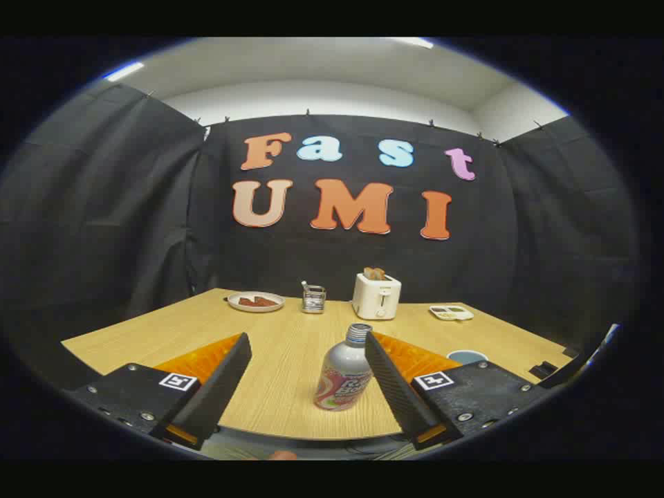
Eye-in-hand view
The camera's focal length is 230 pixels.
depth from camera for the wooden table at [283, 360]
293 millimetres.

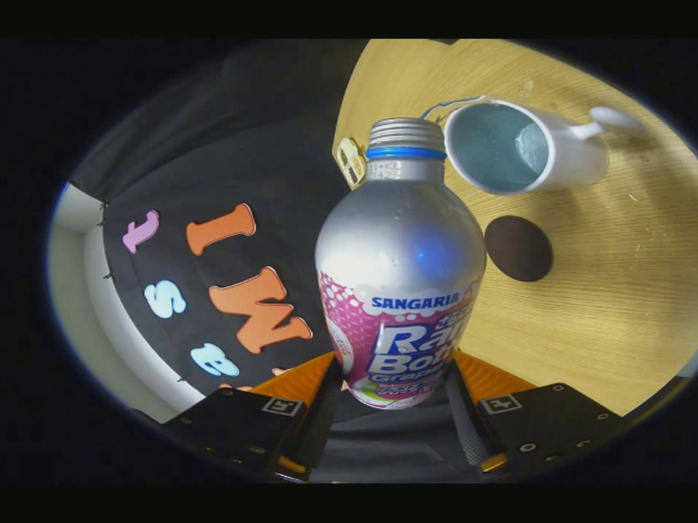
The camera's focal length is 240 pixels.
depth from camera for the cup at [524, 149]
139 millimetres.

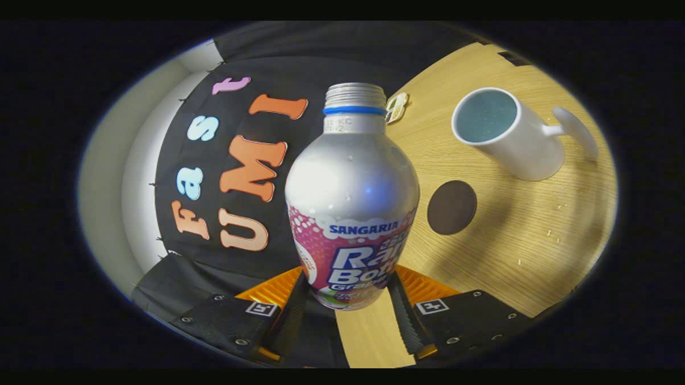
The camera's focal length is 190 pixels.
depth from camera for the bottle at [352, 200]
64 millimetres.

